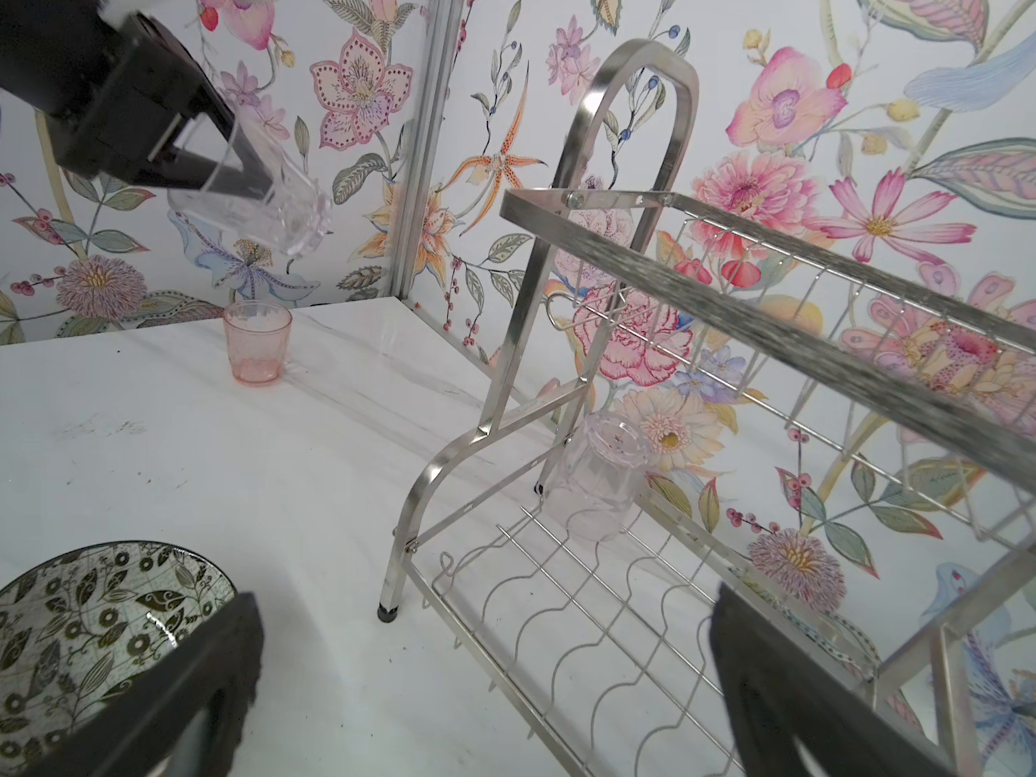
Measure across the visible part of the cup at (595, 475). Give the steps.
Real span ≈ 7.5 cm
Opposite edges: (559, 457), (635, 495)
Span in pixels = √((635 − 559)² + (495 − 457)²) = 85 px
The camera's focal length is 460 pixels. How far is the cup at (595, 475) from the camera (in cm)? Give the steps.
Distance from the camera = focal length × real span ÷ span in pixels = 460 × 7.5 ÷ 85 = 40.6 cm
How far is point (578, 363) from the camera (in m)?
0.667
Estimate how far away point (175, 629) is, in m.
0.279
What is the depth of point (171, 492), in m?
0.413
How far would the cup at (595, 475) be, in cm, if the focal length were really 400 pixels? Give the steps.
Distance from the camera = focal length × real span ÷ span in pixels = 400 × 7.5 ÷ 85 = 35.3 cm
